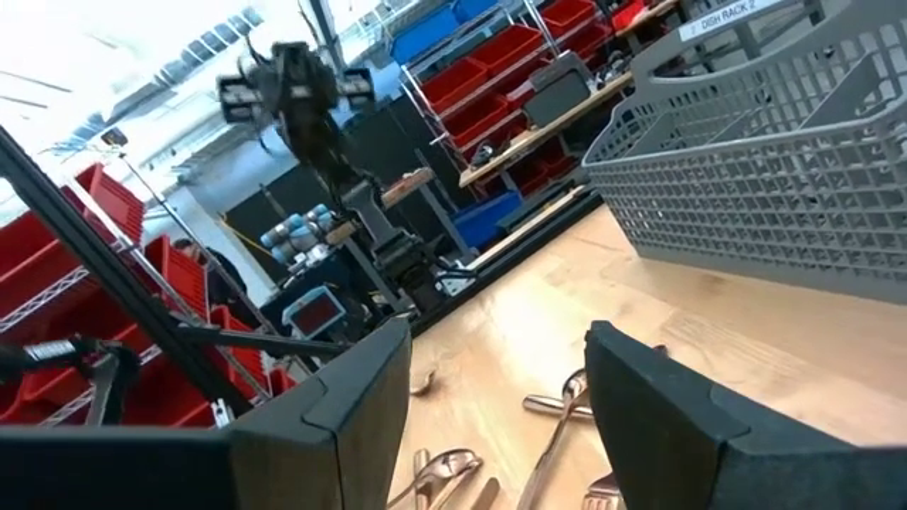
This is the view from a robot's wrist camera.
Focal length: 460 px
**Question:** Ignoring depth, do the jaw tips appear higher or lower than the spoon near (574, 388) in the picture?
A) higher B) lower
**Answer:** A)

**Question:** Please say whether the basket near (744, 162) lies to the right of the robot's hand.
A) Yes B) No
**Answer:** A)

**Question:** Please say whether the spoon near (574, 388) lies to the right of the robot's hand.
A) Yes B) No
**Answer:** A)

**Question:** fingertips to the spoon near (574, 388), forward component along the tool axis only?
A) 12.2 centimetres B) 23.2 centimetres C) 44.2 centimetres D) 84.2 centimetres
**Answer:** B)

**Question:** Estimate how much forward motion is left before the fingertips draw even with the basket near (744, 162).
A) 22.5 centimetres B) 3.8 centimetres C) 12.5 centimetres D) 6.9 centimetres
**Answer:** A)

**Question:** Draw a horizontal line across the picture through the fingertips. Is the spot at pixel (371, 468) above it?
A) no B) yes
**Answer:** A)

